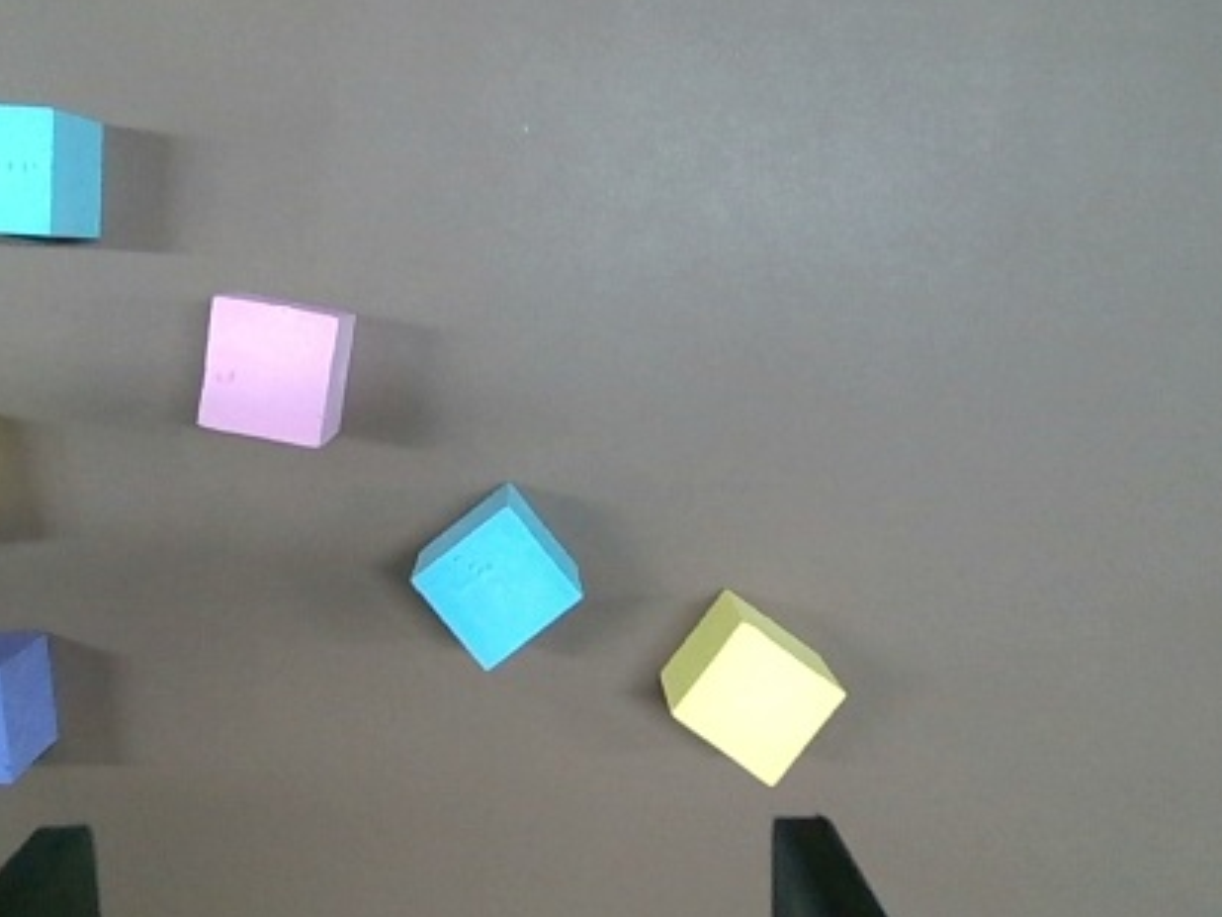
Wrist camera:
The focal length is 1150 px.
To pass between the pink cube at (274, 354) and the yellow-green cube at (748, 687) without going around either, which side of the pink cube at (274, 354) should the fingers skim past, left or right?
right
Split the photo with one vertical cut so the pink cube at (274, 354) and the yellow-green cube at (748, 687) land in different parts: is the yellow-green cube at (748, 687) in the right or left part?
right
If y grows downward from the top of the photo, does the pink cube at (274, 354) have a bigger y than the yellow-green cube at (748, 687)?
no
